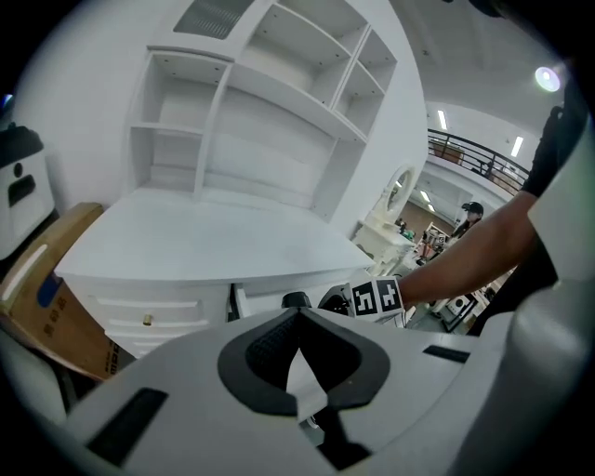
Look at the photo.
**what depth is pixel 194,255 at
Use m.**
about 0.263 m

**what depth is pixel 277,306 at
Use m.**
about 0.393 m

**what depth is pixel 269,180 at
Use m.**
about 0.757 m

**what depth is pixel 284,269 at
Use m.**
about 0.345 m

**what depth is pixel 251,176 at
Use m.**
about 0.698 m

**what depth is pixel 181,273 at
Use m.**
about 0.214 m

